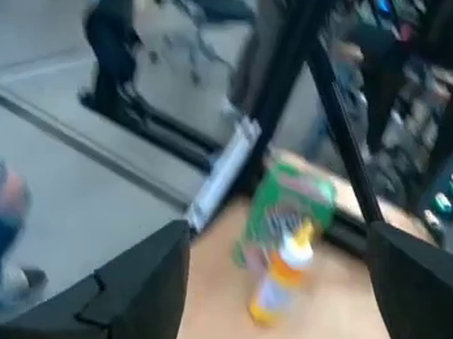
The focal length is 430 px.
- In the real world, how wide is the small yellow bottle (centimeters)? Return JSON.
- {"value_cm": 4}
